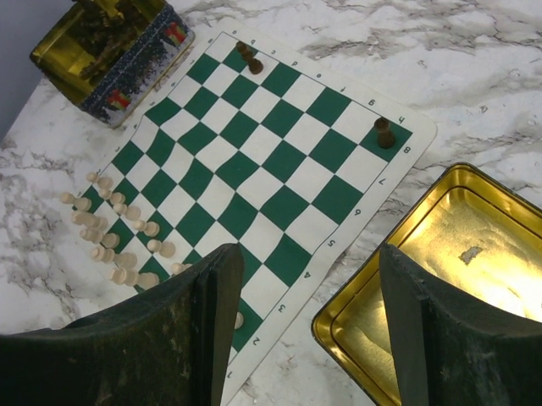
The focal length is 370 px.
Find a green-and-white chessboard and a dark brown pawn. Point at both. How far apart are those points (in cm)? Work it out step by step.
Green-and-white chessboard: pixel (249, 162), depth ≈ 39.2 cm
Dark brown pawn: pixel (246, 54), depth ≈ 41.0 cm
Gap across the image ≈ 12.4 cm
Depth gap = 41.0 - 39.2 = 1.8 cm
Distance = sqrt(gap across the image^2 + depth gap^2) = sqrt(12.4^2 + 1.8^2) = 12.5 cm
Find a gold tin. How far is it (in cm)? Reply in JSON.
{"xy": [473, 232], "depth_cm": 29.7}
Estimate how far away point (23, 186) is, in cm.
50.2
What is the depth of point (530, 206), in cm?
24.4
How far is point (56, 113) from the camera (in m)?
0.531
